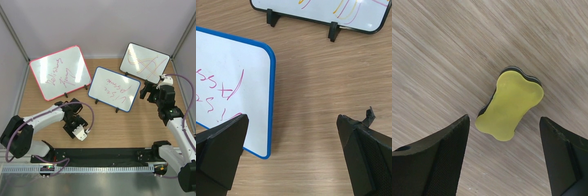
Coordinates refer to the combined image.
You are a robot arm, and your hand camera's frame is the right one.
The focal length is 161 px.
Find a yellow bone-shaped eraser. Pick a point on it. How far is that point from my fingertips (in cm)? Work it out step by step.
Where the fingertips would meet: at (506, 118), depth ≈ 14.9 cm
Yellow bone-shaped eraser: at (511, 104), depth ≈ 13.4 cm
Ahead = object depth - fingertip depth = 13.4 - 14.9 = -1.5 cm
Right of the fingertips ≈ 0.5 cm
Down from the fingertips ≈ -1.4 cm
Straight-line distance = √(ahead² + right² + down²) = √((-1.5)² + 0.5² + (-1.4)²) = 2.1 cm
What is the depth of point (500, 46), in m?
0.133
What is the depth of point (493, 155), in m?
0.199
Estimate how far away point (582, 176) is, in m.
0.069
